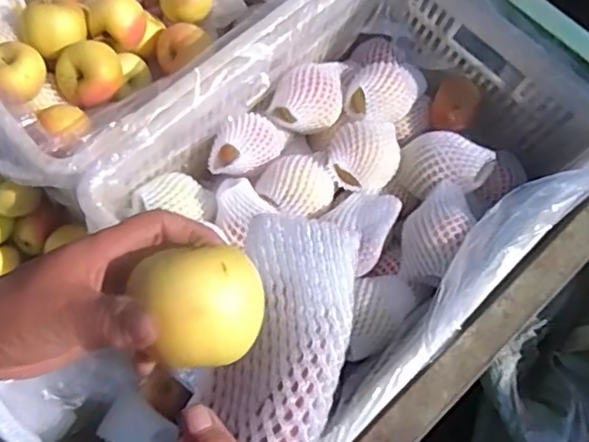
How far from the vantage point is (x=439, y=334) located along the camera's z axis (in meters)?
0.617

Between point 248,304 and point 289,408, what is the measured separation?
0.191 feet

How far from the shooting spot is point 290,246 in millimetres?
345

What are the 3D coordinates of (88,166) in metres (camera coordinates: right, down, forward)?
(-0.209, -0.055, 0.609)

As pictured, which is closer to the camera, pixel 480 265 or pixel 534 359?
pixel 480 265

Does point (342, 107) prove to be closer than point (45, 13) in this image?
No

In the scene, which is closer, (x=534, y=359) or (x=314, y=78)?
(x=314, y=78)

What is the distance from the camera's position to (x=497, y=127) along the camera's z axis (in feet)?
2.815

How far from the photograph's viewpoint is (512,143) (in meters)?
0.863

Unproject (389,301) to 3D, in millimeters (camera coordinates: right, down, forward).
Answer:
(103, 89, 722)

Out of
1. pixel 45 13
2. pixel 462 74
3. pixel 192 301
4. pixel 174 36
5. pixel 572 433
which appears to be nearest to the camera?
pixel 192 301

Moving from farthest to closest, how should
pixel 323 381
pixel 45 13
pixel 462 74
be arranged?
pixel 462 74, pixel 45 13, pixel 323 381

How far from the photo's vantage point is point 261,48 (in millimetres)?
697

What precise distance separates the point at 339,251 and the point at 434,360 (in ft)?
1.016

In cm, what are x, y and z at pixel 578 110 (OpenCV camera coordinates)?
(32.5, -12.9, 76.9)

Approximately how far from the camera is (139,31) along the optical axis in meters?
0.730

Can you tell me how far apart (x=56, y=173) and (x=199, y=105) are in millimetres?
173

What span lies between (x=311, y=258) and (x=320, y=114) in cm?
45.0

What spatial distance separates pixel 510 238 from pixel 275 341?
1.195ft

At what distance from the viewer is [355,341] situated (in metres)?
0.688

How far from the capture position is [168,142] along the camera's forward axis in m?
0.665

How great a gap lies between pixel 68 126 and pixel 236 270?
417mm

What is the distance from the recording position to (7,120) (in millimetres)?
608
